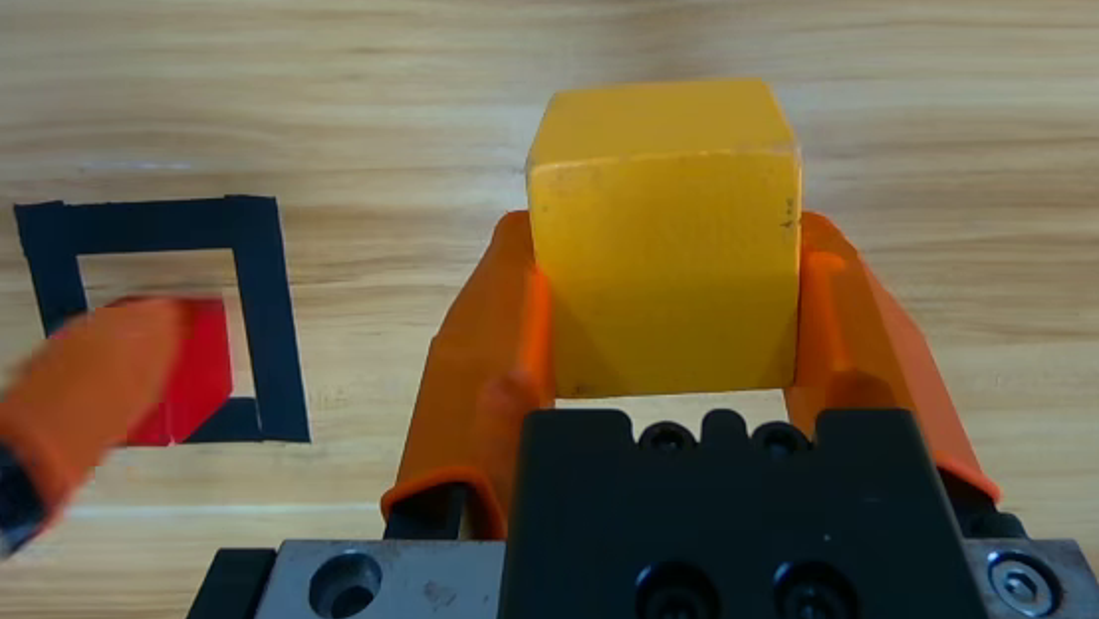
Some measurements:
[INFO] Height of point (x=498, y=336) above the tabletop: 7.0 inches
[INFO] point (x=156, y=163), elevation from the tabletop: 0.0 inches
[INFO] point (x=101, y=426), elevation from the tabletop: 2.9 inches
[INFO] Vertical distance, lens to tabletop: 11.0 inches
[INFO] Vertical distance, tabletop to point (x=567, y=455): 8.2 inches
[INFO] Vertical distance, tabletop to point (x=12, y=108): 0.0 inches
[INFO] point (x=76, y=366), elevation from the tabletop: 2.5 inches
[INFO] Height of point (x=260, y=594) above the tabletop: 8.4 inches
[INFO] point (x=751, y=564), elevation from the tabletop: 8.7 inches
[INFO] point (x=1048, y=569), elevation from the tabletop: 8.3 inches
